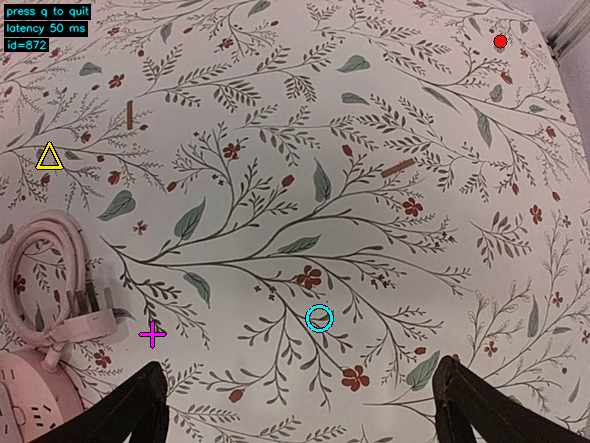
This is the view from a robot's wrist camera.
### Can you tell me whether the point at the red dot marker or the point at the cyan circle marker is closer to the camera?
The point at the cyan circle marker.

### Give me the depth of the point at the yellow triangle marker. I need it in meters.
0.219 m.

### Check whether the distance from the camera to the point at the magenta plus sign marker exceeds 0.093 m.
Yep.

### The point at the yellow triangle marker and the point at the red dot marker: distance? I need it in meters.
0.490 m.

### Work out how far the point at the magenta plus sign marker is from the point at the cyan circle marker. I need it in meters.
0.114 m.

